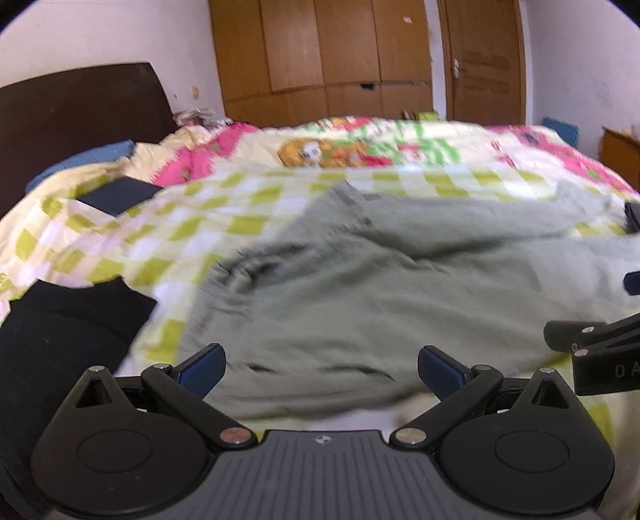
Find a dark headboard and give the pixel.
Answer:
(80,104)

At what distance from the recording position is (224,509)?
1.51 inches

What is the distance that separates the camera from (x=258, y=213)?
463mm

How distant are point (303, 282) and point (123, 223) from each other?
451mm

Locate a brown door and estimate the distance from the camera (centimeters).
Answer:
[484, 60], 198.7 centimeters

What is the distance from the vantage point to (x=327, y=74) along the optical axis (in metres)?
1.88

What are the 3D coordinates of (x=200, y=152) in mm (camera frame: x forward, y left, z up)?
(846, 391, 409)

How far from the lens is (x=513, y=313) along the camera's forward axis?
23.8cm

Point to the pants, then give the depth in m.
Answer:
[360, 280], 0.290 m

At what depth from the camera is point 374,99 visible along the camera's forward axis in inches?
77.53

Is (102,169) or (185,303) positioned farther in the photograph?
(102,169)

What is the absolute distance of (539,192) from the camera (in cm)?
47.0

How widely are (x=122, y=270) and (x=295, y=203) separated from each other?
0.948 feet

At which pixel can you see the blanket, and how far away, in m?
(160, 224), 0.482 m

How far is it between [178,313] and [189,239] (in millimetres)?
169

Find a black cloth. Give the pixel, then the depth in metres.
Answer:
[68,320], 0.225 metres

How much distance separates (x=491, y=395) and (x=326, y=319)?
0.18m

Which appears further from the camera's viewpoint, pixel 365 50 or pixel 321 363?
pixel 365 50

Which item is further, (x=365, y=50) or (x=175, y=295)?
(x=365, y=50)

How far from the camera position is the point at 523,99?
2135mm

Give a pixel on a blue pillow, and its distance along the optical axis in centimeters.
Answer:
[100, 154], 65.9 centimeters

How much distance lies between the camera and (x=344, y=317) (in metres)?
0.26

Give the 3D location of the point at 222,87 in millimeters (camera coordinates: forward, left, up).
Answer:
(1978, 814, 1567)
